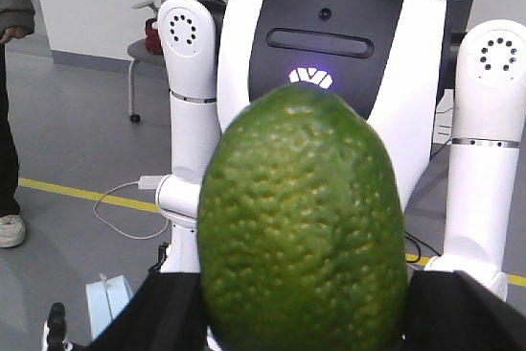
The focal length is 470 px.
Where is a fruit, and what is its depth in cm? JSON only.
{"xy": [301, 226], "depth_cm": 10.2}
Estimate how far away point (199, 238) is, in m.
0.12
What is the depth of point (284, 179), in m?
0.10
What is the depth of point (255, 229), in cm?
10.4
